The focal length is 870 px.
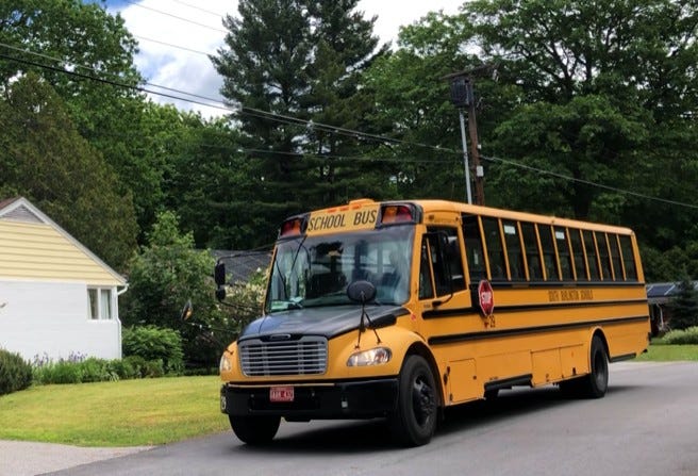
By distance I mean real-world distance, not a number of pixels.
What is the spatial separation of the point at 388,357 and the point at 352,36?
159ft

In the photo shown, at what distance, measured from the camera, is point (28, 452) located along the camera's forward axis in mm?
10273

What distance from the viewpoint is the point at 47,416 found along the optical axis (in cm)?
1384

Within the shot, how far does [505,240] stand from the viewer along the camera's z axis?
12352 mm

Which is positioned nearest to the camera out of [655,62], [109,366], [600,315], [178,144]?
[600,315]

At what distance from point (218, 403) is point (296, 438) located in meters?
4.08

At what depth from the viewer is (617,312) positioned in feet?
52.4

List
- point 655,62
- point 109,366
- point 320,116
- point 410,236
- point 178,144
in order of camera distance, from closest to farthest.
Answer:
point 410,236, point 109,366, point 655,62, point 320,116, point 178,144

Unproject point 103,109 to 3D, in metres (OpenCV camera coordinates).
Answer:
(-14.09, -7.40, 50.19)

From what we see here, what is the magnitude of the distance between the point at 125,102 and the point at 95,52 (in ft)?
12.7

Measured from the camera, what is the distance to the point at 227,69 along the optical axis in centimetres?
5259

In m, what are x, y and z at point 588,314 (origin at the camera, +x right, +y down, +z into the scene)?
(4.03, 1.29, 14.66)

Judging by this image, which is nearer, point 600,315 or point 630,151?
point 600,315

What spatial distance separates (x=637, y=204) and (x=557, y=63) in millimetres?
9171

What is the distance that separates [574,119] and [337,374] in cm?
3289

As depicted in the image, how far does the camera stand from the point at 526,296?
12.6 m

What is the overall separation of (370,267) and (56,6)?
140 feet

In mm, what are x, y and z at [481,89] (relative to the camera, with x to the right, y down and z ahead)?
(6498, -7255, 42844)

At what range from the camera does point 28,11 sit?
4728 cm

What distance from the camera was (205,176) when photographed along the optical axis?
58469mm

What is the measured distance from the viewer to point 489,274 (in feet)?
38.2
